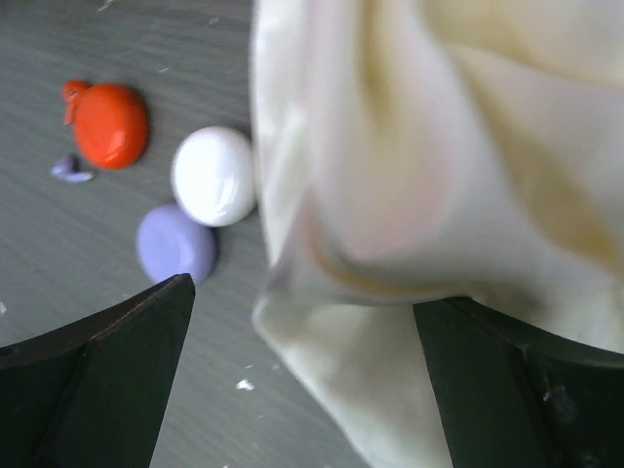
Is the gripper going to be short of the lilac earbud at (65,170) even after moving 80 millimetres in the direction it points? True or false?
True
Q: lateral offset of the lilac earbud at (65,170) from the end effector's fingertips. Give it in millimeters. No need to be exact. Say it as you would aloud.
Left by one hundred sixty-one millimetres
